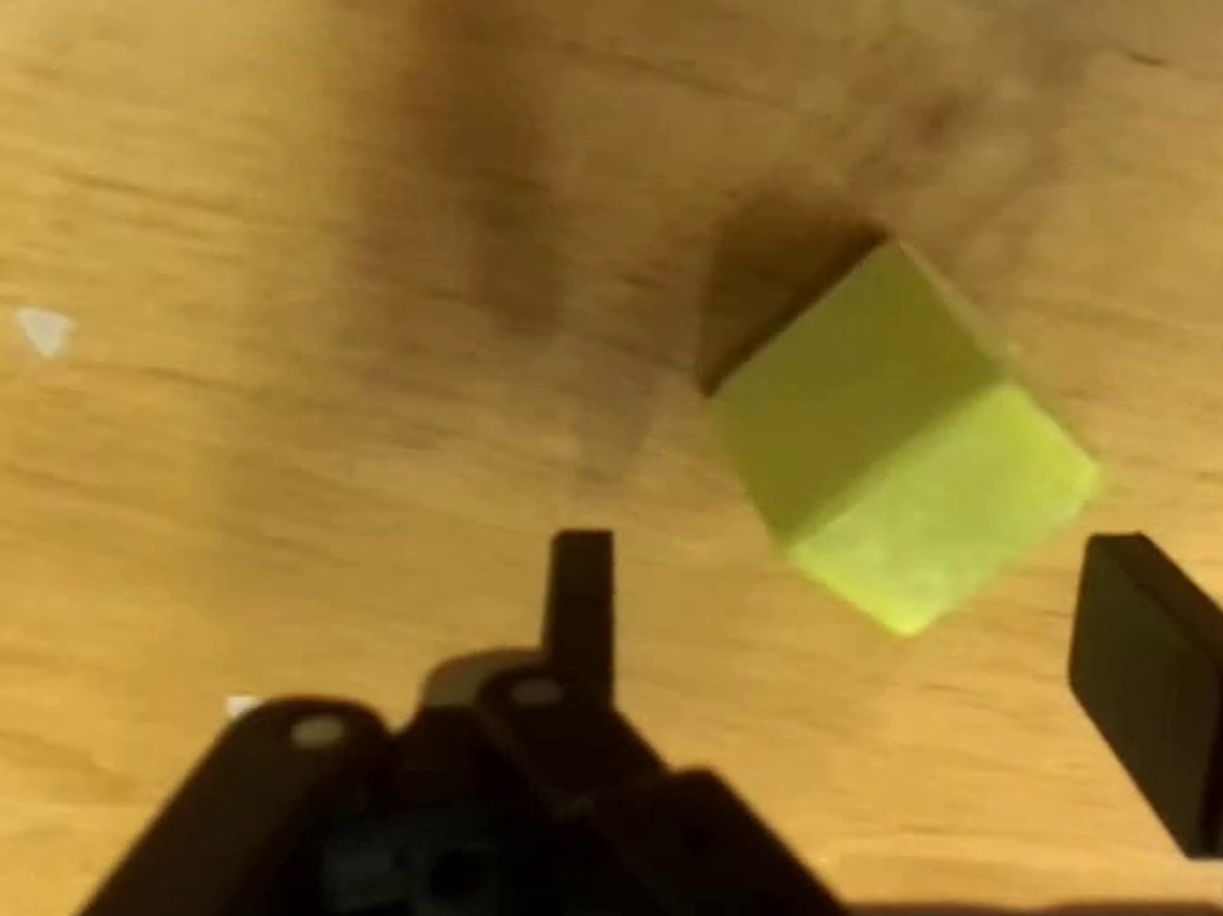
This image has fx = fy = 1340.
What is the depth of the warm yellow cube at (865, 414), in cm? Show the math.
Actual span: about 4.0 cm
Endpoints: (792, 322), (992, 573)
Span in the image = sqrt((992 - 792)^2 + (573 - 322)^2) = 321 px
Depth = focal length * actual span / span in the image = 1340 * 4.0 / 321 = 16.7 cm
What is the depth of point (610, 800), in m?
0.099
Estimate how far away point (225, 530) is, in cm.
18.4
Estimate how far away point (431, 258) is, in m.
0.164
